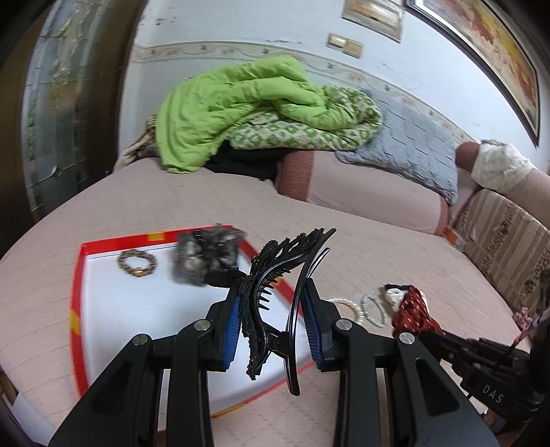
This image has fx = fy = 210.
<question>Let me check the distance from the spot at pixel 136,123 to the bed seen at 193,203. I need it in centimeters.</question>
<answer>Somewhere around 83.2 cm.</answer>
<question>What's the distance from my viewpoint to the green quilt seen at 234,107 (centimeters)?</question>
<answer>Roughly 62.3 cm from the viewpoint.</answer>
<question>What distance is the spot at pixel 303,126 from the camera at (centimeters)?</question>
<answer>65.4 cm from the camera.</answer>
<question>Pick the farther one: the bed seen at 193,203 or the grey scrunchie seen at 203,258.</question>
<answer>It would be the bed.</answer>
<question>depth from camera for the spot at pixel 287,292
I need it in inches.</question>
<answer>Estimated at 10.7 in.</answer>
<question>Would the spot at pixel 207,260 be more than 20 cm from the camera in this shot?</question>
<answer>yep</answer>
